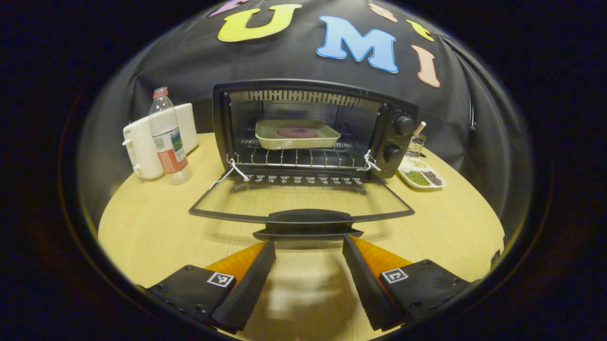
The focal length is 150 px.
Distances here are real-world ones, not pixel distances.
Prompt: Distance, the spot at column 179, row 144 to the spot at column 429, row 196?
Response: approximately 59.3cm

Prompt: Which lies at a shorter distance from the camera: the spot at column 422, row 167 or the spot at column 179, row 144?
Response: the spot at column 179, row 144

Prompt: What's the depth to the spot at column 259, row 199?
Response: approximately 25.1cm

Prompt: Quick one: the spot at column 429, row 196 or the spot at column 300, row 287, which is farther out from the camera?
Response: the spot at column 429, row 196

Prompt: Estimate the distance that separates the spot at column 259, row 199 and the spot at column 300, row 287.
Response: approximately 17.4cm

